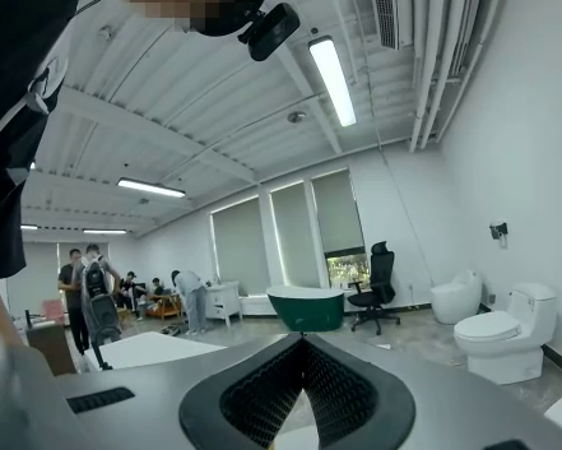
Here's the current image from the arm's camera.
how far is the point at (288,311) from the point at (143,228) in real life
Tell me briefly.
=> 498 cm or so.
please estimate depth for the point at (390,223)
Tell me briefly.
=> About 261 cm.
How far does the camera sit from the point at (143,228)? Tell me briefly.
=> 511 cm or so.
Okay, the point at (266,145) versus the point at (142,346): which one's closer to the camera? Tell me briefly.
=> The point at (142,346), it seems.
The point at (288,311): less than 400 cm from camera? Reply YES or NO.
=> YES.
What's the extra depth of the point at (210,296) beyond the point at (139,163)? Tell me briefly.
=> By about 95 cm.
What's the length of the vector from the point at (210,296) to the point at (390,223)? Tell me briefly.
=> 348 cm or so.
